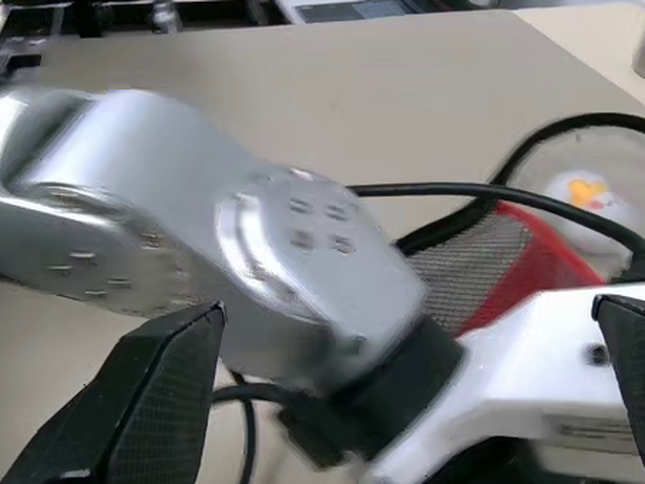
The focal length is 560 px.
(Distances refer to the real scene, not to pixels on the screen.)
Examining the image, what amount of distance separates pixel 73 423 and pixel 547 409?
3.64 inches

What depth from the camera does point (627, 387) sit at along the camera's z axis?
9.2 centimetres

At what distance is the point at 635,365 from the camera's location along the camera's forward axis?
0.090 m

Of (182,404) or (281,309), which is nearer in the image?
(182,404)

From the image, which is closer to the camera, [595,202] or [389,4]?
[595,202]

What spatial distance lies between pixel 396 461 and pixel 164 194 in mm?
91

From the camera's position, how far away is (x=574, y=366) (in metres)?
0.116

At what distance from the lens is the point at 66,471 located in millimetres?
58

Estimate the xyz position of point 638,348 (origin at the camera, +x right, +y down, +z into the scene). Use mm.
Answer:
(52, 18, 89)

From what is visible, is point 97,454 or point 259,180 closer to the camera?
point 97,454

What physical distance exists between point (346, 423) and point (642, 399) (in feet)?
0.287

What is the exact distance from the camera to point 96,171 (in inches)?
5.23

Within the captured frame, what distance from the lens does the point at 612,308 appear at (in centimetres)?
9.9

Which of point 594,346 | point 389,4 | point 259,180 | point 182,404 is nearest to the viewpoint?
point 182,404

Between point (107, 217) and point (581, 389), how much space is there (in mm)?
111

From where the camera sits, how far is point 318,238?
6.12 inches

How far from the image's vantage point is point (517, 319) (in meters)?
0.145

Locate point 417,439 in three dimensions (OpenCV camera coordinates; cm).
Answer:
(2.5, 5.1, 14.2)

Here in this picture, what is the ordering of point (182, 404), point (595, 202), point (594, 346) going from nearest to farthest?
point (182, 404), point (594, 346), point (595, 202)

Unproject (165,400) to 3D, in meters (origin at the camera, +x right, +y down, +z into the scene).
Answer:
(-0.021, 0.021, 0.075)

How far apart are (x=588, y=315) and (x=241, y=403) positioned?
0.196 meters

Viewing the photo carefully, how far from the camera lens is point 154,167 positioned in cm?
14.0

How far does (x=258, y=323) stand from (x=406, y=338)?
0.042 meters
